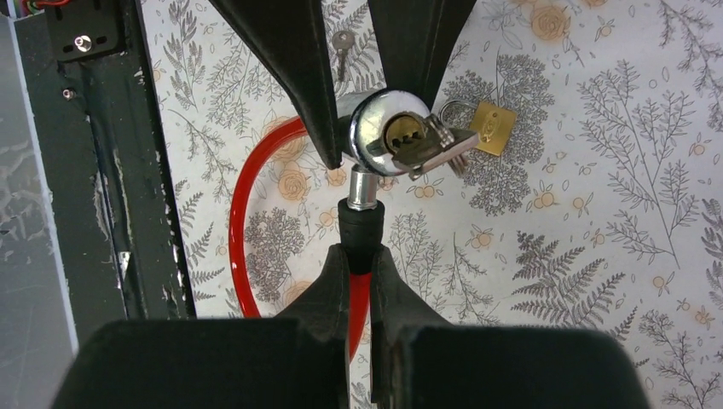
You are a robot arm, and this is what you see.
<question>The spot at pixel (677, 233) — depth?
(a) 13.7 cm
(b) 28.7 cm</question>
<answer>b</answer>
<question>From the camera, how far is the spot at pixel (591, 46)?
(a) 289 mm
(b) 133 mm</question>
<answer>a</answer>
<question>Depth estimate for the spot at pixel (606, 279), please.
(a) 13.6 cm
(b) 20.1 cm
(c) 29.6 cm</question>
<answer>c</answer>
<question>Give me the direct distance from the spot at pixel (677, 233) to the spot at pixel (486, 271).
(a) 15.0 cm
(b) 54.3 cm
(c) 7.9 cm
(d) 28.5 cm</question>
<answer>a</answer>
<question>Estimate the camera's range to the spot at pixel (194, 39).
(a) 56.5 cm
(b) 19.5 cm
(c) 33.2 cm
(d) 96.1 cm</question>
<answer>c</answer>
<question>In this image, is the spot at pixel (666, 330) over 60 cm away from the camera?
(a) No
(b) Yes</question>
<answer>a</answer>
